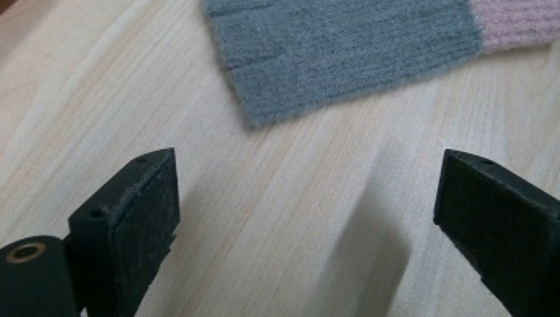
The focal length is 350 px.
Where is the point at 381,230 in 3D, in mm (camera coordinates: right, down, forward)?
(33, 24, 115)

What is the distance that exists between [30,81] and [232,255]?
0.094 m

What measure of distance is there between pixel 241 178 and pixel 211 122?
2.3cm

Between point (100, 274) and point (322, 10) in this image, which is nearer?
point (100, 274)

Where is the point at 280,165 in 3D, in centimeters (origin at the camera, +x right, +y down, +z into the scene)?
(0.0, 0.2, 11.9)

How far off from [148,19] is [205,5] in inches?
0.92

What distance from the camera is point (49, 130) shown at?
0.114m

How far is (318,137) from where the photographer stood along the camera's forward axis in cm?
12.4

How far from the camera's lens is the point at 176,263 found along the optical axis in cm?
10.4

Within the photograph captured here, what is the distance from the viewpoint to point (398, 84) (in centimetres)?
13.6

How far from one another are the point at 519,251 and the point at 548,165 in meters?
0.083

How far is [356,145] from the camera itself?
12.5cm

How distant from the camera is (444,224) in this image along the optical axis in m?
0.091

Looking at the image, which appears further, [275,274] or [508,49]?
[508,49]

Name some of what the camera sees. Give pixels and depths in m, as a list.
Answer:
- glove (338, 29): 0.132 m

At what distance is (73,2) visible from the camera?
133 millimetres

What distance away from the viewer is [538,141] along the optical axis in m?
0.133

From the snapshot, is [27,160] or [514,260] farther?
[27,160]
